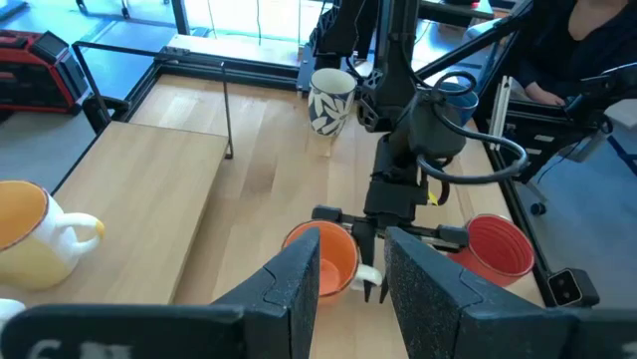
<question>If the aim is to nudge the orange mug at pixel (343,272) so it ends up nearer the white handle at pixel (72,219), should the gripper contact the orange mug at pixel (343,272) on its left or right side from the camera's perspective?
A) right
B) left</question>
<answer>A</answer>
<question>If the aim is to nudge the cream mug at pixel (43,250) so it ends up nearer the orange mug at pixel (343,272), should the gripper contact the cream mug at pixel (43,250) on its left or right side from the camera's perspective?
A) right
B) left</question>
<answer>B</answer>
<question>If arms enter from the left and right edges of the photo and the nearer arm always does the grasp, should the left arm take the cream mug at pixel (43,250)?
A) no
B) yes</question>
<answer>B</answer>
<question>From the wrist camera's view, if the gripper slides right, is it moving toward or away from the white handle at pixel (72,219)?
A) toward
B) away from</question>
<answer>B</answer>
